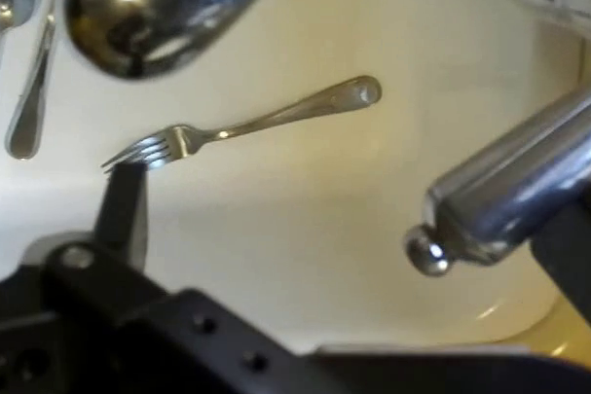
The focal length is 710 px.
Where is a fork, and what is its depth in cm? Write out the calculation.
Location: (180, 139)
Edge pixels: (102, 164), (379, 84)
Apparent span = √((379 − 102)² + (164 − 84)²) = 288 px
True span ≈ 21.3 cm
Depth = focal length × true span ÷ apparent span = 710 × 21.3 ÷ 288 = 52.5 cm
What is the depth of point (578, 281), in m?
0.14
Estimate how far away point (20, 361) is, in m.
0.11
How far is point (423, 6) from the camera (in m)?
0.49
